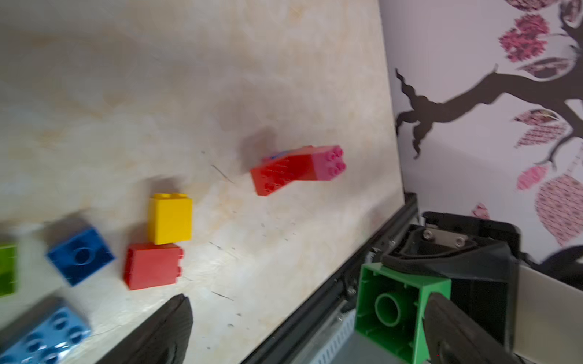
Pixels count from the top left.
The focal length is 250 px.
Q1. How far away does the surface at (451, 141) sit from the point where this was shot?
A) 950 mm
B) 641 mm
A1. B)

Q2. camera to the surface at (66, 290) distance pls
A) 100 mm
B) 216 mm
A2. B)

Q3. Distance between the surface at (66, 290) and the surface at (204, 180) please
A) 76 mm
B) 40 mm
C) 143 mm
D) 270 mm
A3. C)

Q4. What is the depth value of the surface at (204, 180)?
A) 62 mm
B) 176 mm
C) 294 mm
D) 105 mm
A4. C)

Q5. the surface at (534, 100) further than 200 mm from cam
A) No
B) Yes
A5. B)

Q6. Depth check: is the surface at (460, 256) in front of the surface at (289, 256) from the camera's point of view?
A) Yes
B) No
A6. A)

Q7. How far away from the viewer does the surface at (509, 290) sit?
A) 147 mm
B) 105 mm
A7. A)

